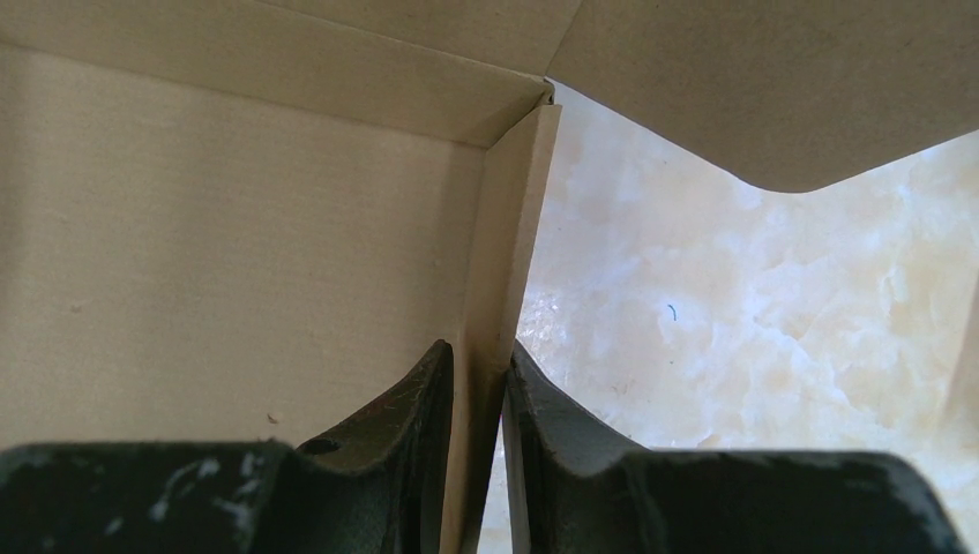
Give the distance from the end effector fingertips to the box near (276, 155).
=> I estimate 0.091 m.
